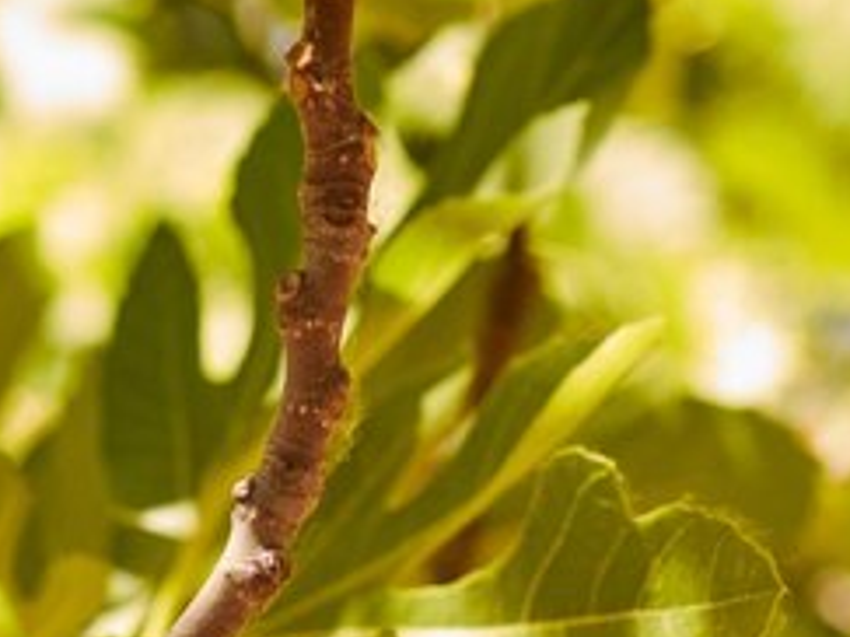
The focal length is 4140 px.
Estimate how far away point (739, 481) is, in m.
0.99
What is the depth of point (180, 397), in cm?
90.2
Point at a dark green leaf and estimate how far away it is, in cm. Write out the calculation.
Position in the image: (159, 383)
Edges: (152, 505), (162, 225)
Span in the image = √((162 − 152)² + (505 − 225)²) = 280 px
Physical span ≈ 6.1 cm
Distance = focal length × physical span / span in the image = 4140 × 6.1 / 280 = 90.2 cm
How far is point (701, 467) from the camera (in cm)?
98.6
